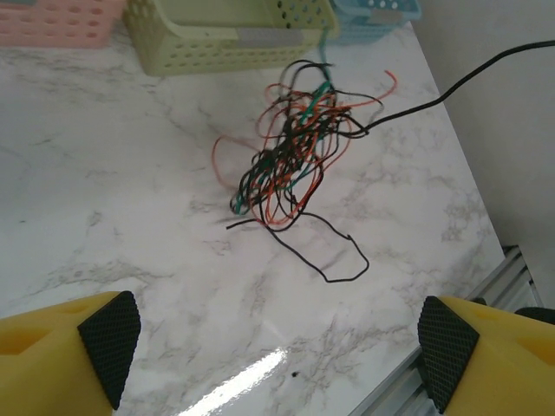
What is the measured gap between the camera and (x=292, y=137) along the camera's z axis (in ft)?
0.85

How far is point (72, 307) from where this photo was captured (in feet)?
0.26

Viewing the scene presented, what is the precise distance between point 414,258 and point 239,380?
304 mm

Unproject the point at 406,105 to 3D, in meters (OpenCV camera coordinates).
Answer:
(0.222, -0.173, 0.572)

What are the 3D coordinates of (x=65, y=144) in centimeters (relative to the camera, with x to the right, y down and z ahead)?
(-17.0, -5.1, 27.0)

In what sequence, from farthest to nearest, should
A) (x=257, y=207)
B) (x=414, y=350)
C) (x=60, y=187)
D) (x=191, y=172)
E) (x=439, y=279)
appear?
(x=439, y=279), (x=414, y=350), (x=257, y=207), (x=191, y=172), (x=60, y=187)

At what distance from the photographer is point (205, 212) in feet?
1.06

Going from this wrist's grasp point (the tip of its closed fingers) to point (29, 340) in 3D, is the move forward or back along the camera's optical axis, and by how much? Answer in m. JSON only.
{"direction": "back", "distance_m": 0.022}

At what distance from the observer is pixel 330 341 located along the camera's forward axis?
1.206 ft

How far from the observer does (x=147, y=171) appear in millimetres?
302

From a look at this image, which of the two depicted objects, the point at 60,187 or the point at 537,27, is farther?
the point at 537,27

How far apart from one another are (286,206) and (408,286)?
8.70 inches

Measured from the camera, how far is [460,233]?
1.869ft

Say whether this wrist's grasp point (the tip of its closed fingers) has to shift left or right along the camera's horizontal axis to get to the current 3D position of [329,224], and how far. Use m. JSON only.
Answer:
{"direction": "right", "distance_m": 0.064}

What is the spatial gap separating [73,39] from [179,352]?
0.903 ft

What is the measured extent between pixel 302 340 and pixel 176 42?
30.3 centimetres

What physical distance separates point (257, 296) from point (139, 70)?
246 mm

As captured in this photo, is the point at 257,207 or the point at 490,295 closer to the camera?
the point at 257,207

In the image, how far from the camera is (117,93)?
0.998 feet

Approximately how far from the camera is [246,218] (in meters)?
0.35

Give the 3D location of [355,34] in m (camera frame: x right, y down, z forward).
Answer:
(0.114, -0.246, 0.478)

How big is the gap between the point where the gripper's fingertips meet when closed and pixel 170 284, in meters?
0.22

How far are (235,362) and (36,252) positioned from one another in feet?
0.60

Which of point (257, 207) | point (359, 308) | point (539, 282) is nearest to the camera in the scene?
point (257, 207)

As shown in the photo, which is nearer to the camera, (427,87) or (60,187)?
(60,187)

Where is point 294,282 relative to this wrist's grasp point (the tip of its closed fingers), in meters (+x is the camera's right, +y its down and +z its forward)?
(0.019, 0.051, 0.265)

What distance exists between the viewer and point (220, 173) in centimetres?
34.3
